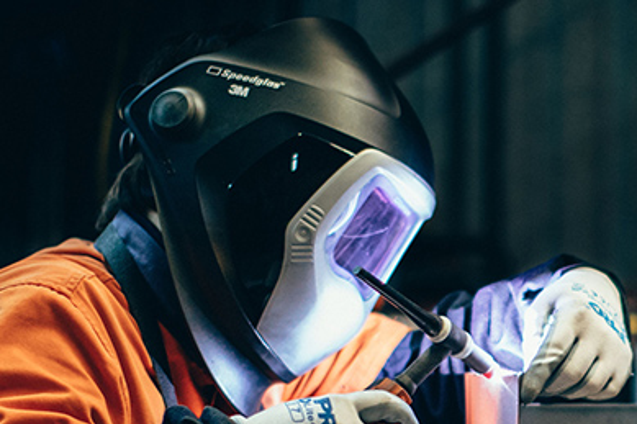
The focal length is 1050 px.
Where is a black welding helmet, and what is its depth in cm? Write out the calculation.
Position in the image: (280, 192)
Edge pixels: (241, 408), (297, 22)
Apparent size = √((297 - 241)² + (408 - 22)²) = 390 px
Real size ≈ 30.9 cm
Depth = focal length · real size / apparent size = 1050 · 30.9 / 390 = 83.2 cm
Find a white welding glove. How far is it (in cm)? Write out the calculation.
Position in the image: (575, 339)
Edge pixels: (565, 396), (588, 269)
Apparent size = √((588 - 565)² + (396 - 269)²) = 129 px
Real size ≈ 10.2 cm
Depth = focal length · real size / apparent size = 1050 · 10.2 / 129 = 83.0 cm
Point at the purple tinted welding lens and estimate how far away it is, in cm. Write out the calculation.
Position in the image: (374, 234)
Edge pixels: (347, 270), (397, 205)
Apparent size = √((397 - 347)² + (270 - 205)²) = 82 px
Real size ≈ 6.9 cm
Depth = focal length · real size / apparent size = 1050 · 6.9 / 82 = 88.4 cm
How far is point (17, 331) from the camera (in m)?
0.722
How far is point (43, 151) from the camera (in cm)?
115.9
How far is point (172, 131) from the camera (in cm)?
80.1
